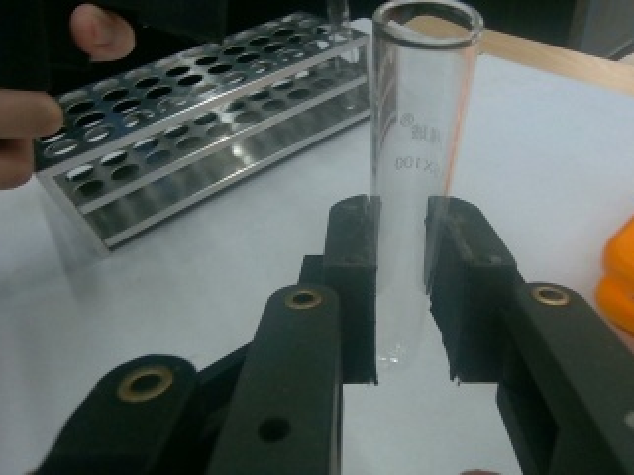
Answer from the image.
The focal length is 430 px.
- the metal rack seen at (165, 109) size along longest axis: 23.7 cm
